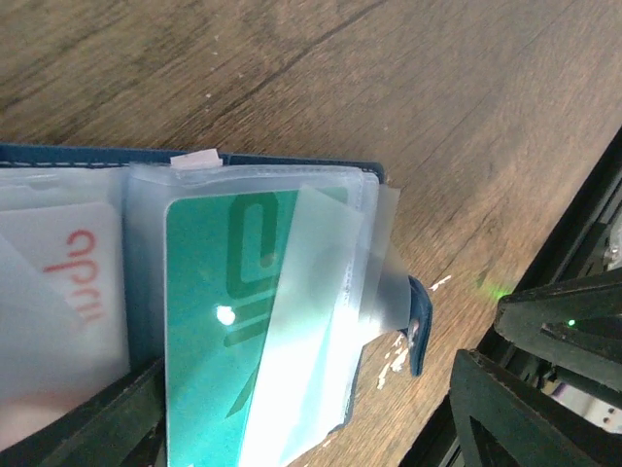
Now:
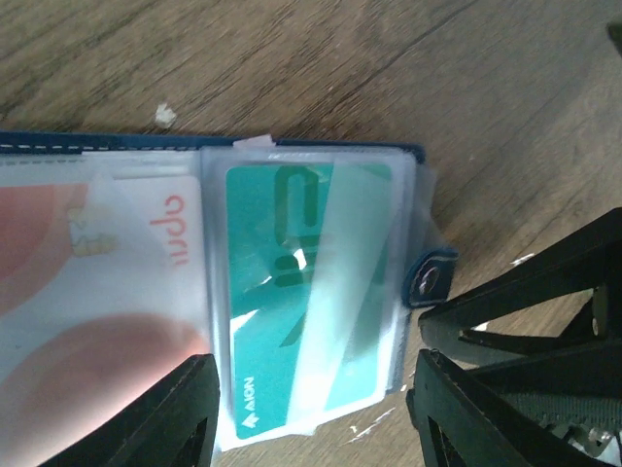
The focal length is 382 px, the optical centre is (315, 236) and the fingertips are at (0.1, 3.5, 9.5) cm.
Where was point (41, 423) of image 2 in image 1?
out of view
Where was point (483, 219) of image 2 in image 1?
[402, 245]
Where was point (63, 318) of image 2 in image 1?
out of view
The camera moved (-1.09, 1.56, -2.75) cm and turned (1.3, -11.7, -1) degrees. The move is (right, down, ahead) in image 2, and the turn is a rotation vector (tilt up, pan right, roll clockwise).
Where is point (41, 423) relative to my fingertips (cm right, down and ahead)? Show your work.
Match in image 1: out of view, so can't triangulate
Depth by eye ≈ 9.3 cm
Right of the camera = (x − centre x) × depth / focal length = (41 − 315) × 9.3 / 382 = -6.7 cm
Down from the camera = (y − centre y) × depth / focal length = (423 − 236) × 9.3 / 382 = 4.6 cm
From the fingertips = (right, down, depth) − fingertips = (-6.7, 4.6, 9.3) − (0.1, 3.5, 9.5) = (-6.8, 1.1, -0.2) cm
Between the fingers? no
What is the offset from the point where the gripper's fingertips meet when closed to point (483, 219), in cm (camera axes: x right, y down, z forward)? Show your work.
Match in image 1: (402, 245)
Lens distortion: small
Corrected for the turn = (402, 245) rotated by (-1.3, 11.7, 1) degrees = (489, 257)
Shift in y = 257 − 219 = 38 px
Pixels from centre = 257 − 236 = 21 px
Depth = (focal length × move down − pixels from centre × move ahead) / shift = (382 × 1.56 − 21 × (-2.75)) / 38 = (595.92 − (-57.75)) / 38 = 653.67 / 38 = 17.2 cm
Right of the camera = (x − centre x) × depth / focal length = (483 − 315) × 17.2 / 382 = 7.6 cm
Down from the camera = (y − centre y) × depth / focal length = (219 − 236) × 17.2 / 382 = -0.8 cm
From the fingertips = (right, down, depth) − fingertips = (7.6, -0.8, 17.2) − (0.1, 3.5, 9.5) = (7.5, -4.3, 7.7) cm
Between the fingers? no
